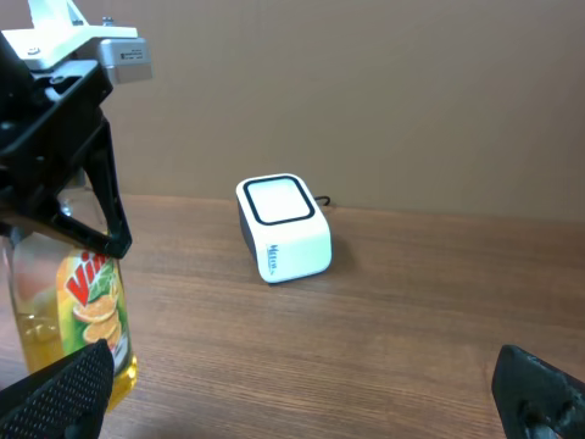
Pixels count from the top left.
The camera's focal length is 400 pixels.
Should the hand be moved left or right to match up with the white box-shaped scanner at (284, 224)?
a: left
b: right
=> a
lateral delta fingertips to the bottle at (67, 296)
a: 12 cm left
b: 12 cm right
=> a
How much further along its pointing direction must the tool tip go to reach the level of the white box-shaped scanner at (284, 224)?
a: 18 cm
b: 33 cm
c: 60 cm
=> b
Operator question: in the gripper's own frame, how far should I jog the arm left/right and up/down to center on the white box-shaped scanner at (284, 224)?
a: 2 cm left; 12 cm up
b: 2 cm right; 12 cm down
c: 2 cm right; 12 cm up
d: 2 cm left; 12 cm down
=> d
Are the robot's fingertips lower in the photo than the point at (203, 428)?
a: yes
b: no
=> b
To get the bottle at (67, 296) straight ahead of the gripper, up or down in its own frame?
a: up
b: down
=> b
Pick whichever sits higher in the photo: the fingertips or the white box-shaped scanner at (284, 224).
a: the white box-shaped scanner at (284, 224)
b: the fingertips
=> a
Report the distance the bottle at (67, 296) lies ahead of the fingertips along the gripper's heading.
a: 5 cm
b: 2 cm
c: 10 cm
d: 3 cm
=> c
